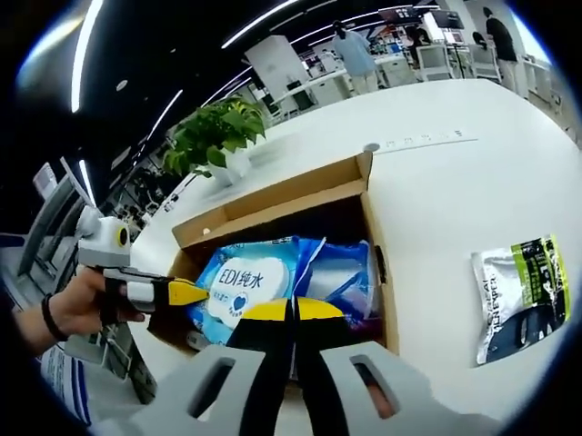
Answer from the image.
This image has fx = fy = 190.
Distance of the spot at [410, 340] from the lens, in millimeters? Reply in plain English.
The range from the camera to the spot at [410, 340] is 122 mm.
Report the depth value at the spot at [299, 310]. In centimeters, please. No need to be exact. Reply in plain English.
The spot at [299, 310] appears at a camera distance of 9 cm.
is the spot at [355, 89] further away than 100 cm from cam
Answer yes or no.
Yes
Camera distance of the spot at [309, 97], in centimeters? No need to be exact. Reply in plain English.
Looking through the camera, the spot at [309, 97] is about 373 cm away.
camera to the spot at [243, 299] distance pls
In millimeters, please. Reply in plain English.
Measured from the camera, the spot at [243, 299] is 147 mm away.
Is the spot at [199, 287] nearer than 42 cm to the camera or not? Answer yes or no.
Yes
